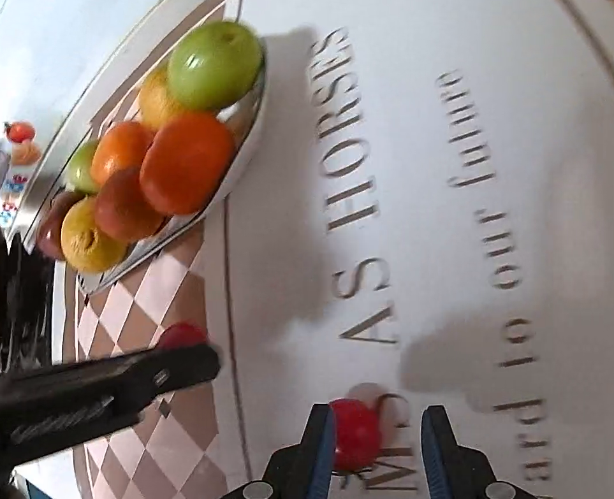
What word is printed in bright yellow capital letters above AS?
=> The word is HORSES, but its letters are dark grey, not bright yellow.
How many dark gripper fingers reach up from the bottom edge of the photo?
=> Two dark gripper fingers reach up from the bottom edge.
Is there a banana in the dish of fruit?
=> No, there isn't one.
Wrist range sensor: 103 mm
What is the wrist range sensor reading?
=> The wrist range sensor reads 103 mm.
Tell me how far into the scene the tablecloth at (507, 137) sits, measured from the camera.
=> About 146 millimetres
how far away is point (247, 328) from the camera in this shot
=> About 213 millimetres
